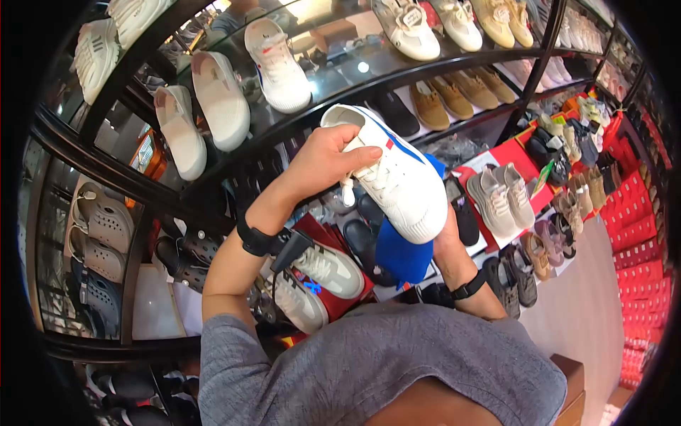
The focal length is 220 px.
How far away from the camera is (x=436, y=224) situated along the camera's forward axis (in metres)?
0.259

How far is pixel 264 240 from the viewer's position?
10.45 inches

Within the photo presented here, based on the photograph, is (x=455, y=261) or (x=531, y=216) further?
(x=531, y=216)

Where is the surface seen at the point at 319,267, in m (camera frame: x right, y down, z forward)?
(-0.073, 0.118, 0.517)

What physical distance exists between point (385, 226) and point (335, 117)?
0.642ft

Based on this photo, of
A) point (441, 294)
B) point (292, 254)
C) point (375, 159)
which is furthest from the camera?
point (441, 294)

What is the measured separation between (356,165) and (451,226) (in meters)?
0.170

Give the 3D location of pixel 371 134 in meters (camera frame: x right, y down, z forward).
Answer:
(0.027, -0.105, 0.256)

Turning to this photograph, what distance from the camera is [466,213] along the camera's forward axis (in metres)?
0.586

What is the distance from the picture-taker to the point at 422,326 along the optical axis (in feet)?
0.786

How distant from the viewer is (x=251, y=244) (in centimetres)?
25.7

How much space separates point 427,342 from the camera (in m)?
0.214

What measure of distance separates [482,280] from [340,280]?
319 mm

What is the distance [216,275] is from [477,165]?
810mm

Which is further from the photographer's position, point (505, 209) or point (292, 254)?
point (505, 209)

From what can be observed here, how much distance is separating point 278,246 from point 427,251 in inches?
8.41

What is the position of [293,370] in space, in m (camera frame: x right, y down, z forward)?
(-0.058, 0.158, 0.181)

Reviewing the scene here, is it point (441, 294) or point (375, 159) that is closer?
point (375, 159)

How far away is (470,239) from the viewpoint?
0.612 meters

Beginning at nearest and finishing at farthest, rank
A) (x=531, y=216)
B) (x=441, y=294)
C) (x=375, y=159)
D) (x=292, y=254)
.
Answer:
(x=375, y=159), (x=292, y=254), (x=441, y=294), (x=531, y=216)

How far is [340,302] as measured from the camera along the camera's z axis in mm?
566

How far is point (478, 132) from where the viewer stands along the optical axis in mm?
960

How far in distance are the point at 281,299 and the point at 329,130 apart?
428mm
